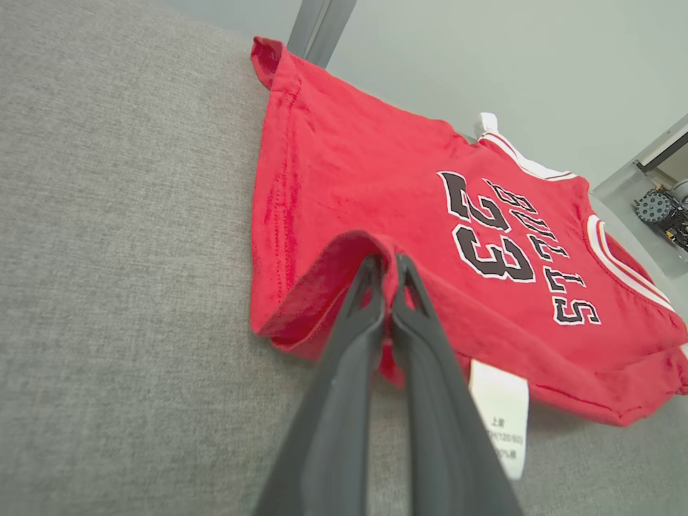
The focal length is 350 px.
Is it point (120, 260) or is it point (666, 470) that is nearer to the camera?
point (120, 260)

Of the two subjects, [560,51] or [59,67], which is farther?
[560,51]

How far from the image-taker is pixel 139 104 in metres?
0.187

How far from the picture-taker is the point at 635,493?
0.197m

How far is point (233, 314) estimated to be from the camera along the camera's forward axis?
0.475 feet

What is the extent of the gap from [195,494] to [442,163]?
286 mm

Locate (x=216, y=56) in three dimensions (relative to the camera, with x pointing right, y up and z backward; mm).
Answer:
(-92, 146, -254)

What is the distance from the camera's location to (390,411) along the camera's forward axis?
6.00 inches

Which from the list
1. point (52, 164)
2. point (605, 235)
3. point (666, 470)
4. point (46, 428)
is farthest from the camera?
point (605, 235)

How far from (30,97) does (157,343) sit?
132mm

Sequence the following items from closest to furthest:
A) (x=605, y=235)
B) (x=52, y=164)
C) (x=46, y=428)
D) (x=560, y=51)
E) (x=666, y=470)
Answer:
(x=46, y=428) < (x=52, y=164) < (x=666, y=470) < (x=605, y=235) < (x=560, y=51)

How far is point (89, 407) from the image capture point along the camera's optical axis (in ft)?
0.364

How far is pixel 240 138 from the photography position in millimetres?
205

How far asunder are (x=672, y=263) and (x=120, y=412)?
9.267ft

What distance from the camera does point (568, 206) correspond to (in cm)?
39.7

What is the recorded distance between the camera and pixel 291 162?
20.6cm

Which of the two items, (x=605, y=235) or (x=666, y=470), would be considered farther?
(x=605, y=235)

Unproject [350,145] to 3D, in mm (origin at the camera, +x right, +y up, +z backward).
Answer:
(5, 83, -255)

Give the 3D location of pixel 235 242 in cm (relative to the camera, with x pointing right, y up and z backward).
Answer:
(-4.9, 0.7, -16.3)

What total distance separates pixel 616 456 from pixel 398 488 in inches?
6.58

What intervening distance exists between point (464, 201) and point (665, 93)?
3.047ft

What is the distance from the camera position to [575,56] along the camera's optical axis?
67.0 centimetres

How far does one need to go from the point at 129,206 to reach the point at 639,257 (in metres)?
0.609
